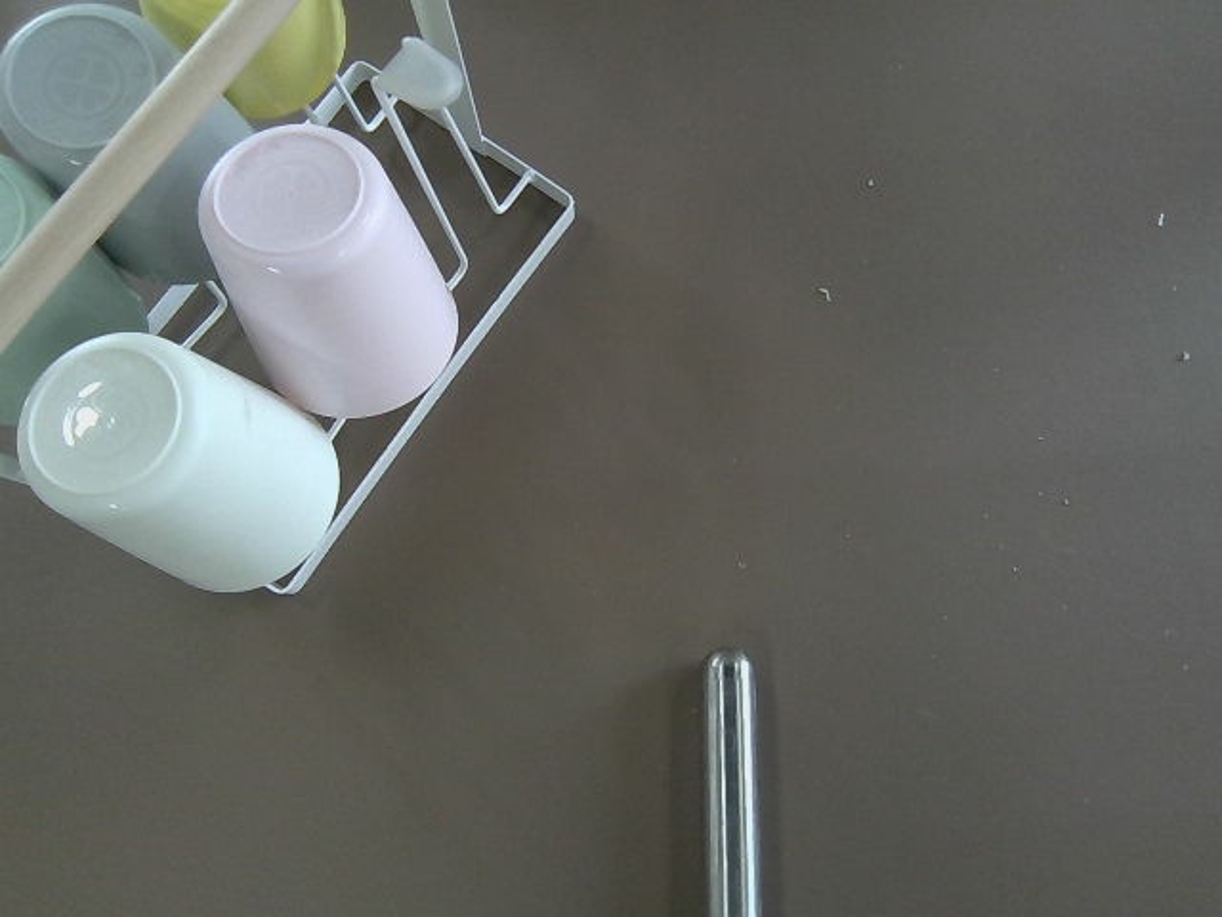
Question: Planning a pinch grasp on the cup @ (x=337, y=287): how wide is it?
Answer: about 6.3 cm

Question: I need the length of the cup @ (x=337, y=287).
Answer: about 10.0 cm

